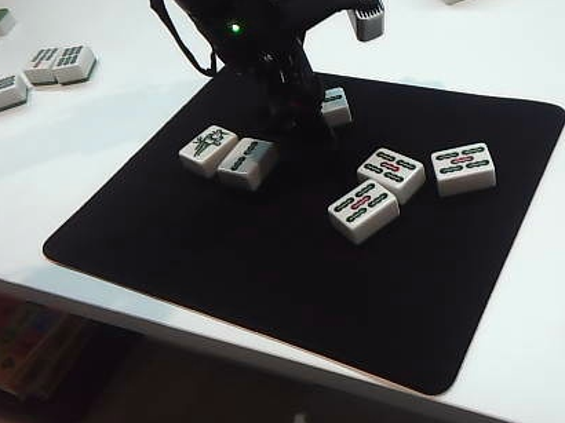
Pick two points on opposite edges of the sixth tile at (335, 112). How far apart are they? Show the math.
Real span ~ 3.4 cm
Opposite edges: (329, 90), (340, 126)
Span in the image = sqrt((340 - 329)**2 + (126 - 90)**2) = 38 px
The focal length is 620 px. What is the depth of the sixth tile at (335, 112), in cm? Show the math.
Depth = focal length * real span / span in the image = 620 * 3.4 / 38 = 55.5 cm
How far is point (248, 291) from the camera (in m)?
0.454
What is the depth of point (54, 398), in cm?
122.5
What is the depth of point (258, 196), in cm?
52.3
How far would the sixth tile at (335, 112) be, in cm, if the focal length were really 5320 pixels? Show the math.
Depth = focal length * real span / span in the image = 5320 * 3.4 / 38 = 476.0 cm
